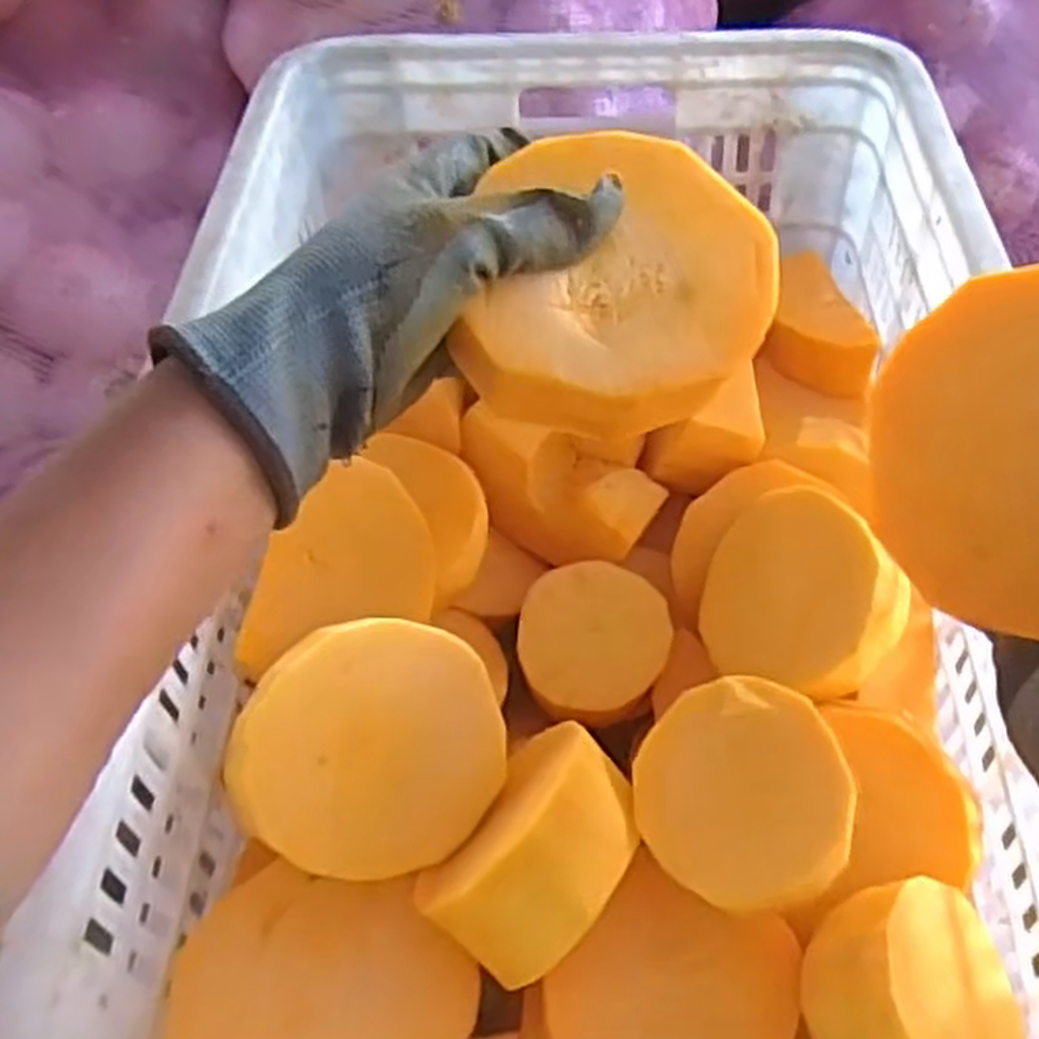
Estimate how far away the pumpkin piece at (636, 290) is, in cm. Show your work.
Endpoints: (459, 320), (773, 318)
Real size ≈ 11.1 cm
Apparent size = √((773 - 459)² + (320 - 318)²) = 314 px
Focal length ≈ 1020 px
Depth = focal length × real size / apparent size = 1020 × 11.1 / 314 = 36.1 cm
